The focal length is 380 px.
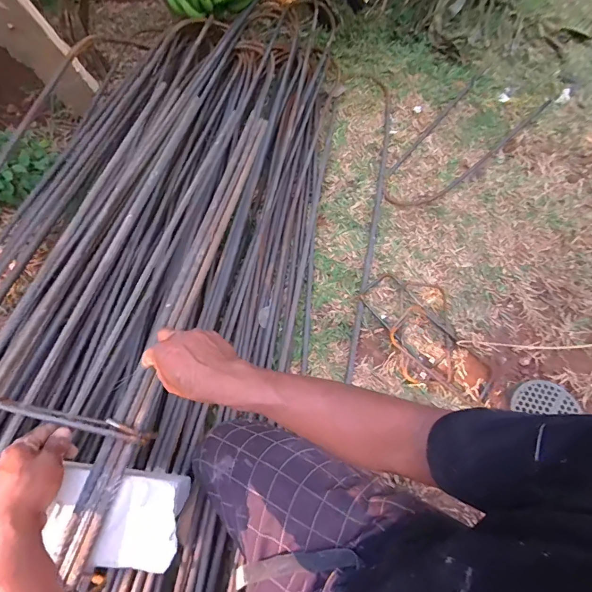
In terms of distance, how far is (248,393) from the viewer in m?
0.415

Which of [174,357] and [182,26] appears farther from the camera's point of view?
[182,26]

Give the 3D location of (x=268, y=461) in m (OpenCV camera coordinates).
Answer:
(-0.042, 0.249, 0.564)

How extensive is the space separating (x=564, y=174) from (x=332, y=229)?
0.876m

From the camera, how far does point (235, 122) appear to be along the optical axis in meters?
1.183

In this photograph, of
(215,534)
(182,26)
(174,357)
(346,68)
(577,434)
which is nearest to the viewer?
(577,434)

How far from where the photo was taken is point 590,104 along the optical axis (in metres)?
1.501

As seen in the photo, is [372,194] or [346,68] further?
[346,68]

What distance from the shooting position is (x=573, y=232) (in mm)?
1151

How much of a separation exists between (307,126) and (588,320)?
1018 mm

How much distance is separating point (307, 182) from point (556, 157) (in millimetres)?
925

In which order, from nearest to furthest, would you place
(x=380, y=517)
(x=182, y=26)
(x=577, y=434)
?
1. (x=577, y=434)
2. (x=380, y=517)
3. (x=182, y=26)

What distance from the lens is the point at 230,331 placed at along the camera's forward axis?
85.2 cm

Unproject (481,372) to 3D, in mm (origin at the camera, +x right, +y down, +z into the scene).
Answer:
(450, 186, 910)

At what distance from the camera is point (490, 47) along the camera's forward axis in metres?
1.862

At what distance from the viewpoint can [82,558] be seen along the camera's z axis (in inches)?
16.80

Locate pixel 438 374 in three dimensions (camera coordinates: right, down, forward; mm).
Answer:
(344, 189, 904)

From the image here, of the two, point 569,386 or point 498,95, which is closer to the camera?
point 569,386

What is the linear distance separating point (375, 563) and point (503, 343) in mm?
683

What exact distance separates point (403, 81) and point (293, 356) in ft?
4.346

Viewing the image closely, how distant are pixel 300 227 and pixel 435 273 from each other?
15.52 inches

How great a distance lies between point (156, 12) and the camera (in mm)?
1750

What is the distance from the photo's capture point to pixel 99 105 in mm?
1137
